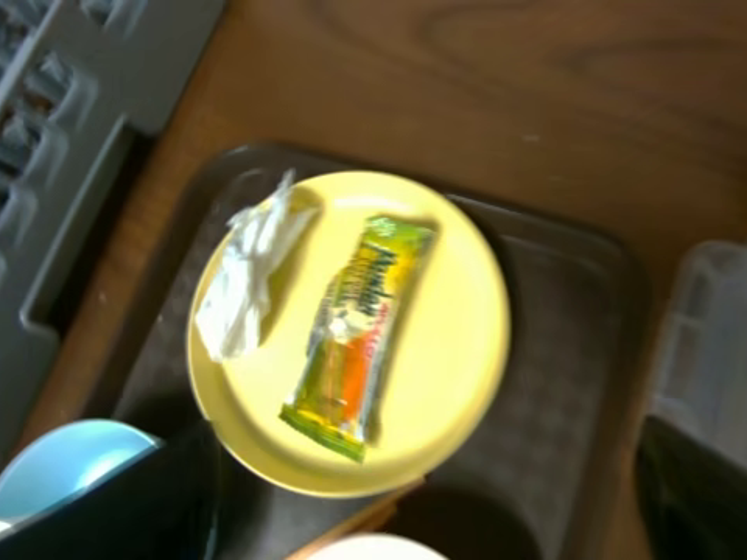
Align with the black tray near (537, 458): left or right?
right

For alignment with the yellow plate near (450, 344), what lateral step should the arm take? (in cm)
1.8 cm to the right

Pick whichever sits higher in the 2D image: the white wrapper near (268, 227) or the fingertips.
the white wrapper near (268, 227)

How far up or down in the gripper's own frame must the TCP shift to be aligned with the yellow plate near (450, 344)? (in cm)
8.4 cm down

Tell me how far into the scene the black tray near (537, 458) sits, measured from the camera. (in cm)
about 27.1 cm

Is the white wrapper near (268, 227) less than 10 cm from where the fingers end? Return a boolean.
false

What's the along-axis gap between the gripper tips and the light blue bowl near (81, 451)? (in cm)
about 13.9 cm

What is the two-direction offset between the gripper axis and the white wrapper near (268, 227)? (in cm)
8.6 cm to the left, 2.2 cm down

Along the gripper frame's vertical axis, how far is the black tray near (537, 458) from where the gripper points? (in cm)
13.0 cm down

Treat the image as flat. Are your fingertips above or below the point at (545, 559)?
above

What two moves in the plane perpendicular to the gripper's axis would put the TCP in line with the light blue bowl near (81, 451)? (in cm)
18.7 cm to the left, 13.2 cm down

